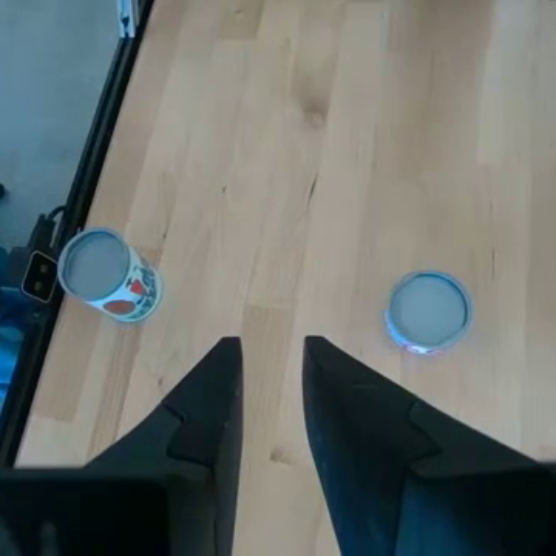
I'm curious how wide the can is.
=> 67 mm
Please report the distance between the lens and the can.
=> 405 mm
